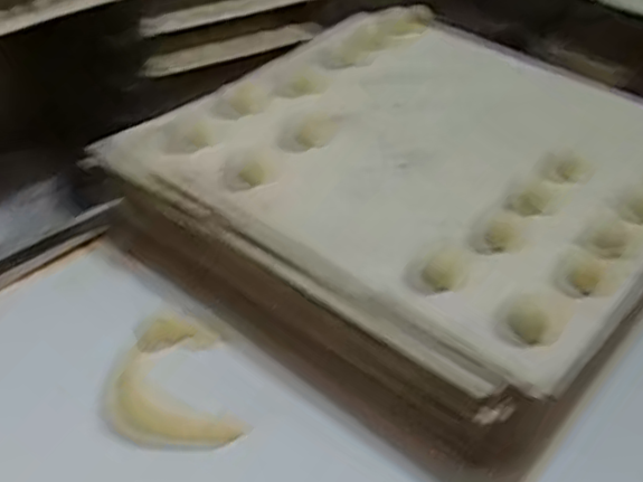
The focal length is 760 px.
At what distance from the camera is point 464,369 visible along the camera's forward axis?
2.250 feet

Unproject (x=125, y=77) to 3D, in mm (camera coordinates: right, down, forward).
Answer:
(-476, -397, 1871)

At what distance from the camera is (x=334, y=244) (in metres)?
0.790

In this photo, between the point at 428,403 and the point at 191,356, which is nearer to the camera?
the point at 428,403

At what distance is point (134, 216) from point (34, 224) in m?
1.299

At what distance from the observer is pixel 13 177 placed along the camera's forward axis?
210.0 cm

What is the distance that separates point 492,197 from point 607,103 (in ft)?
0.713

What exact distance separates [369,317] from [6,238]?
1666 mm

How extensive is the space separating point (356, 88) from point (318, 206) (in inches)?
11.07

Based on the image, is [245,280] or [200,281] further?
[200,281]

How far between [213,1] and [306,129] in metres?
1.072

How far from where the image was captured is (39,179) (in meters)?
2.104

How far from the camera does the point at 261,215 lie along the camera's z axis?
2.680 feet

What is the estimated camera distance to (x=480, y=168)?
1111 millimetres

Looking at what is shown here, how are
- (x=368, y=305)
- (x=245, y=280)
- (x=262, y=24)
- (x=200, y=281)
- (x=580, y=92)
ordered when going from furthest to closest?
(x=262, y=24), (x=580, y=92), (x=200, y=281), (x=245, y=280), (x=368, y=305)

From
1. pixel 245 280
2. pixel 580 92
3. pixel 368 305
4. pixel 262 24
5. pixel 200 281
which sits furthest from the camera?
pixel 262 24

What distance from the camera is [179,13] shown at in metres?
1.760

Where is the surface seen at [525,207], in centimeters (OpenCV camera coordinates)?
(22.7, -3.7, 83.7)

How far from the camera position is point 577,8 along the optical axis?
6.036ft

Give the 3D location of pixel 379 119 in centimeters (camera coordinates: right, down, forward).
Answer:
(8.1, -17.0, 105.5)

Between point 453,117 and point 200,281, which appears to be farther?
point 453,117

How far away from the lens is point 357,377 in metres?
0.818

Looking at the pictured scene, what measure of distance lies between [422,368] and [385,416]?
120 millimetres
